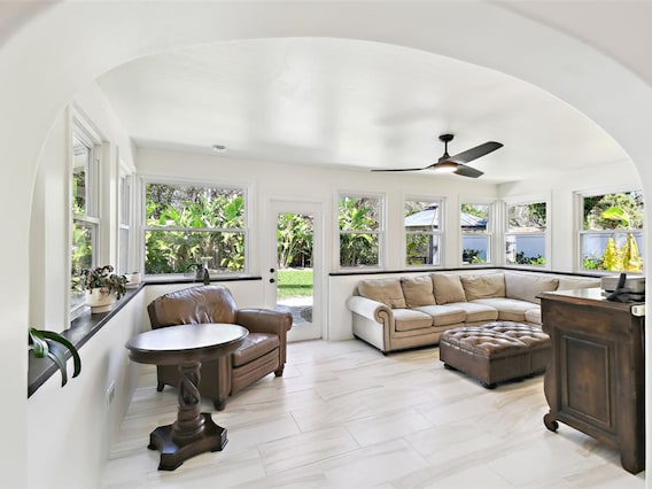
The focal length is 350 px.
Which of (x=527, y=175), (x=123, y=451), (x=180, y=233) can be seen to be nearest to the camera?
(x=123, y=451)

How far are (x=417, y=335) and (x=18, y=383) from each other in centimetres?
410

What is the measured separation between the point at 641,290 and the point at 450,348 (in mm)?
1900

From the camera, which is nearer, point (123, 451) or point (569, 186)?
point (123, 451)

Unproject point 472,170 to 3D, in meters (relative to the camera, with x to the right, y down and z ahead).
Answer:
(1.48, -0.75, 3.44)

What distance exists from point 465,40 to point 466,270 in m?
5.45

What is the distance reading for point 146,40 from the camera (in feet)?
2.99

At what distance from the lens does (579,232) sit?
492cm

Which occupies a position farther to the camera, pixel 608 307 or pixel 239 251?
pixel 239 251

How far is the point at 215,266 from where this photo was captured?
452cm

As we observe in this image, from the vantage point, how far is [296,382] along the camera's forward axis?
3.43m

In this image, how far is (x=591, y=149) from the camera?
383cm

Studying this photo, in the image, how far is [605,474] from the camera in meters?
1.98

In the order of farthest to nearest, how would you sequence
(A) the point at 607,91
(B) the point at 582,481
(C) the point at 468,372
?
(C) the point at 468,372 > (B) the point at 582,481 > (A) the point at 607,91

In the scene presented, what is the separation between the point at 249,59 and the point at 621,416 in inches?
121

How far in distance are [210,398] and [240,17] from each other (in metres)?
2.99

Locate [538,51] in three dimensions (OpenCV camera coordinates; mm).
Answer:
(615, -558, 976)

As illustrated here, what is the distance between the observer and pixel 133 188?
4031 mm

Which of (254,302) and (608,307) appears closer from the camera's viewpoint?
(608,307)

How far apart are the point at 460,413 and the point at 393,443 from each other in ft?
2.39

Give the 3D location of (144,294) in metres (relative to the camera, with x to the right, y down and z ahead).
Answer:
(-1.98, 0.54, 3.87)

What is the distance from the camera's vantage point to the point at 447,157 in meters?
3.16

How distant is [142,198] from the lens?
4.15 metres
